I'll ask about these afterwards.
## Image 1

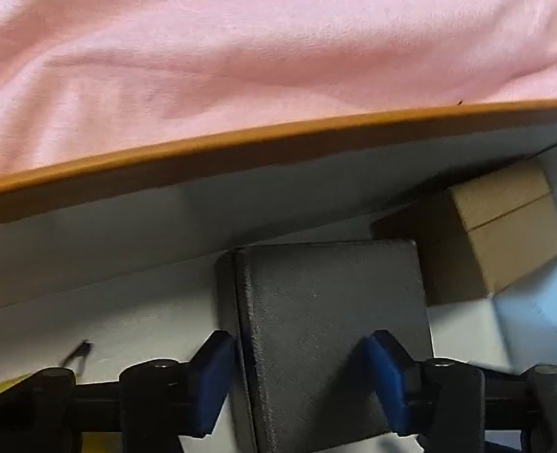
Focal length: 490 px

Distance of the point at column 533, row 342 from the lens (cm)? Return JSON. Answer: {"answer_cm": 21.5}
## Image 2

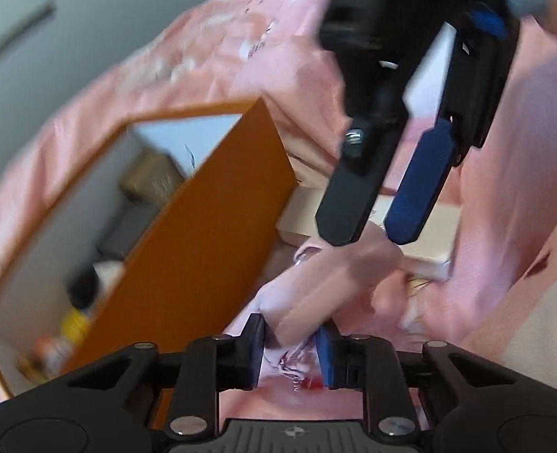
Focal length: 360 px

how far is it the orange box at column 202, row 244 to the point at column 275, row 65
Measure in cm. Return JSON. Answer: {"answer_cm": 21.5}
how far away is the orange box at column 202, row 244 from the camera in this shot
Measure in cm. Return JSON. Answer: {"answer_cm": 23.9}
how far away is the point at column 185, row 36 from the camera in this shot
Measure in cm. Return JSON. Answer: {"answer_cm": 104.0}
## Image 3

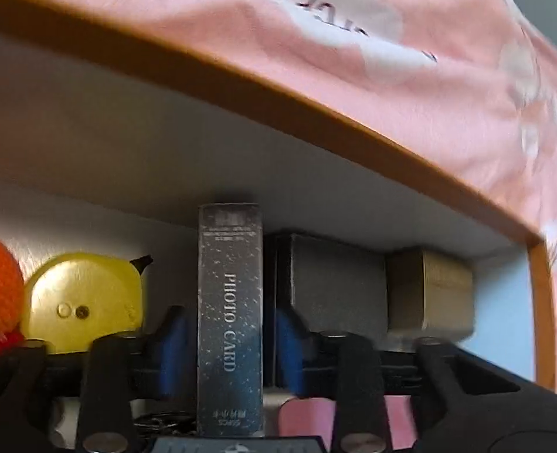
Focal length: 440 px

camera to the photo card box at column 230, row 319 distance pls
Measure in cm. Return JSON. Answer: {"answer_cm": 13.6}
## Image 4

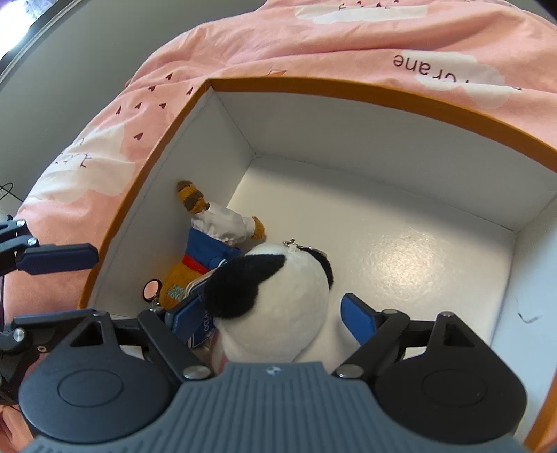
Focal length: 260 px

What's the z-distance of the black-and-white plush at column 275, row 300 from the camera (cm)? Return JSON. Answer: {"answer_cm": 12.5}
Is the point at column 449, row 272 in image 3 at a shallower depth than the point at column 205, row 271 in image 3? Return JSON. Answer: {"answer": false}
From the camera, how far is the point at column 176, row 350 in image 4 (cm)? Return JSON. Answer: {"answer_cm": 6.8}
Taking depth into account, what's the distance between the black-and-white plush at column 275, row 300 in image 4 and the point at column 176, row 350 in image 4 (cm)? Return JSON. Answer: {"answer_cm": 6.4}
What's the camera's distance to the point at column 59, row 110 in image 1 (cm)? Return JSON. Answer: {"answer_cm": 16.9}
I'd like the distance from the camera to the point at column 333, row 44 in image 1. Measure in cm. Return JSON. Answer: {"answer_cm": 20.7}
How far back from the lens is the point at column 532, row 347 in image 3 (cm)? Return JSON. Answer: {"answer_cm": 21.8}
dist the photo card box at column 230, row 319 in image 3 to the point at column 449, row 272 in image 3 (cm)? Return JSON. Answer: {"answer_cm": 15.3}
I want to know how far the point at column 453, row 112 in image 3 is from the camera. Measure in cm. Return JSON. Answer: {"answer_cm": 32.8}
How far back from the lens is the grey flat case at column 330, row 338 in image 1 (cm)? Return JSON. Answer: {"answer_cm": 15.0}
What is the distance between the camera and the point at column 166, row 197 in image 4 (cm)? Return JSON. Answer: {"answer_cm": 19.5}
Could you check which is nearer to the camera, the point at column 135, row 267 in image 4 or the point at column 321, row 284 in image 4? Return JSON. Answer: {"answer": "point at column 321, row 284 in image 4"}
